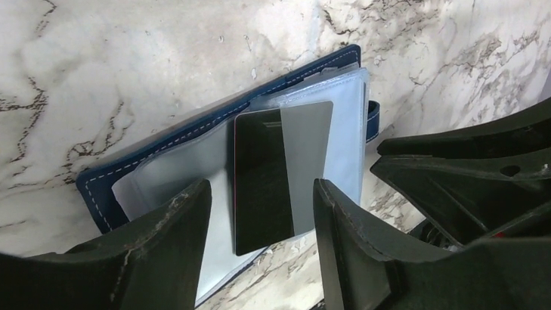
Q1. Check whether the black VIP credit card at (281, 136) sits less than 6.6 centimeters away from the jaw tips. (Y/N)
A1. Y

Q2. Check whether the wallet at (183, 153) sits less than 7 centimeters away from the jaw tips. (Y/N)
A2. Y

